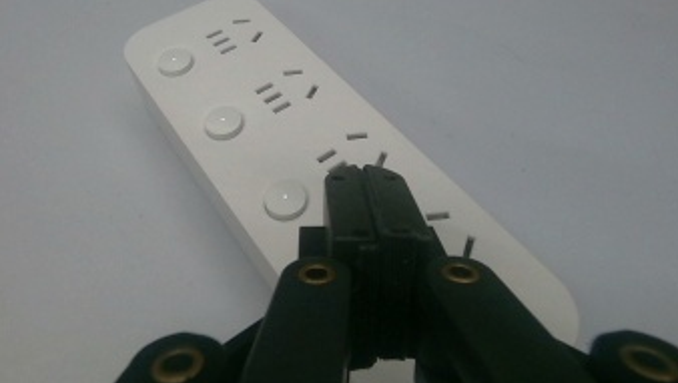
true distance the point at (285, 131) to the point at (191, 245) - 0.060 m
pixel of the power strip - (289, 125)
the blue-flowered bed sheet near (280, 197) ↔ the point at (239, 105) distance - can't see any blue-flowered bed sheet
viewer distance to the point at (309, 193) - 0.152 m
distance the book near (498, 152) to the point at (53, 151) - book not visible
